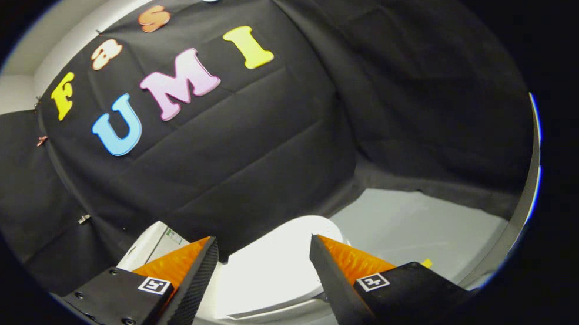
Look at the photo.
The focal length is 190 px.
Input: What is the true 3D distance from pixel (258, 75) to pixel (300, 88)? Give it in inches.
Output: Roughly 9.0 inches
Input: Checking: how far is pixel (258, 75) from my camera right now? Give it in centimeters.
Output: Roughly 85.8 centimeters
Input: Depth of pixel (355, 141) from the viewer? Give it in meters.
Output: Roughly 1.107 meters
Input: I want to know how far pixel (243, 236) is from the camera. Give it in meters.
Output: Roughly 0.998 meters
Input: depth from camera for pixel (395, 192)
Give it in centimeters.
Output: Roughly 91.4 centimeters
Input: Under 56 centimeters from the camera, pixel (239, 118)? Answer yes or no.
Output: No
